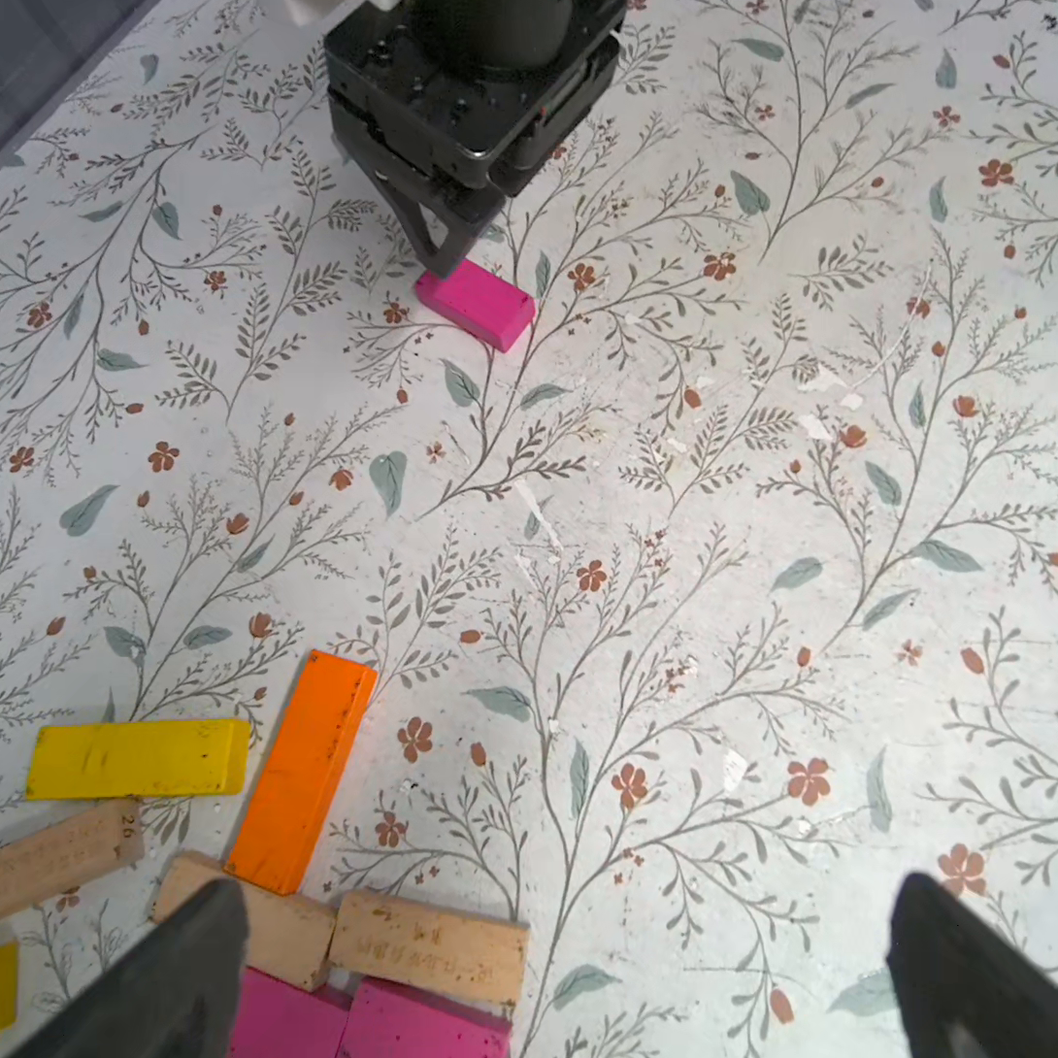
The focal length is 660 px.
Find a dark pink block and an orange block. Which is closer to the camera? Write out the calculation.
Dark pink block: pixel (423, 1047), depth: about 24.0 cm
Orange block: pixel (301, 776), depth: about 27.3 cm
Compare the depths: 24.0 < 27.3
Answer: dark pink block
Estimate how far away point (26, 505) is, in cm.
34.1
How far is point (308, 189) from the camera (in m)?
0.40
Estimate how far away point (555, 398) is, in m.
0.34
